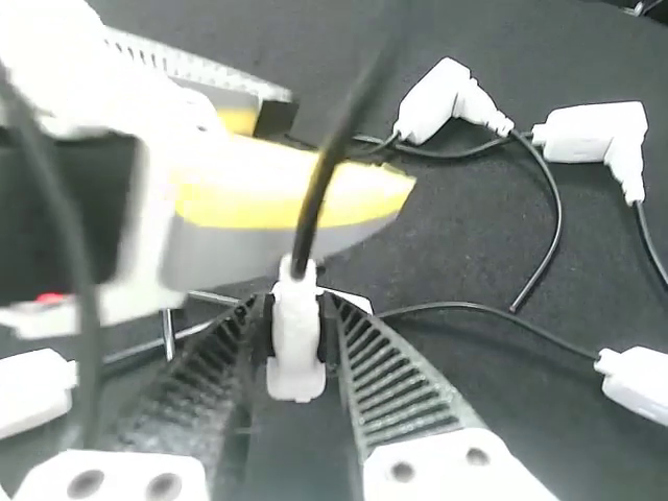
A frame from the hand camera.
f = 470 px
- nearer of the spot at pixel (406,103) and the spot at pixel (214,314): the spot at pixel (214,314)
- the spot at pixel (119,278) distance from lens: 3.6 inches
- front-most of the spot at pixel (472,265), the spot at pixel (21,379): the spot at pixel (21,379)
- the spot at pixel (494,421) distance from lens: 8.3 inches
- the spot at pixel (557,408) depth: 8.3 inches
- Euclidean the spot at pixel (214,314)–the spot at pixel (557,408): 6.6 inches
